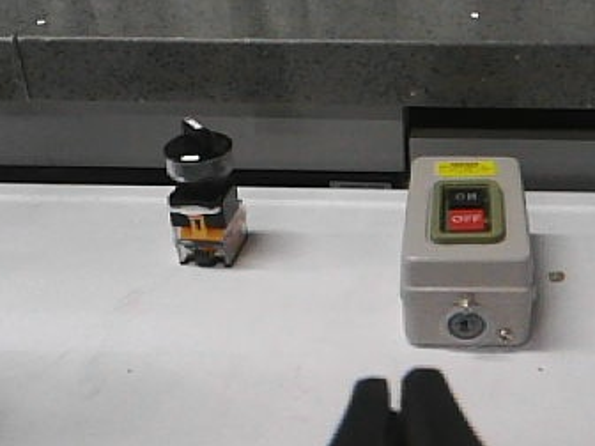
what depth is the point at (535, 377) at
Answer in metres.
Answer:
The depth of the point at (535, 377) is 0.37 metres.
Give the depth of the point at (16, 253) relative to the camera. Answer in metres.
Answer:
From the viewpoint of this photo, the point at (16, 253) is 0.50 metres away.
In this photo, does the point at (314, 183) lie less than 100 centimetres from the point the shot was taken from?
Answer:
Yes.
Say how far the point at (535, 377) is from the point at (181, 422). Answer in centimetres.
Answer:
Between the point at (535, 377) and the point at (181, 422), the distance is 15 centimetres.
